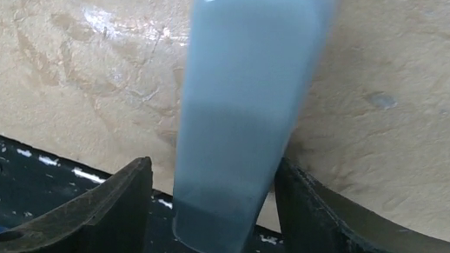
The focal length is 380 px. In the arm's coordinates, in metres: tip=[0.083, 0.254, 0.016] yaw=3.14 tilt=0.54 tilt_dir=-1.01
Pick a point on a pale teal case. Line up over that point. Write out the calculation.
Pale teal case: at (248, 81)
Where the gripper would land: (209, 187)
Gap right in the image: about 0.024 m
Gap up in the image: about 0.056 m
Image right, in the arm's axes = (cos(yaw), sin(yaw)) = (cos(3.14), sin(3.14)) = (-1.000, 0.002)
Image up, in the arm's axes = (-sin(yaw), cos(yaw)) = (-0.002, -1.000)
Move = gap right * image right + gap up * image up = 0.024 * (-1.000, 0.002) + 0.056 * (-0.002, -1.000) = (-0.024, -0.056) m
Target = tip + move = (0.083, 0.254) + (-0.024, -0.056) = (0.059, 0.198) m
Distance to move = sqrt((-0.024)^2 + (-0.056)^2) = 0.061 m
Lined up before moving (within 0.02 m)? 0.061 >= 0.02, so no
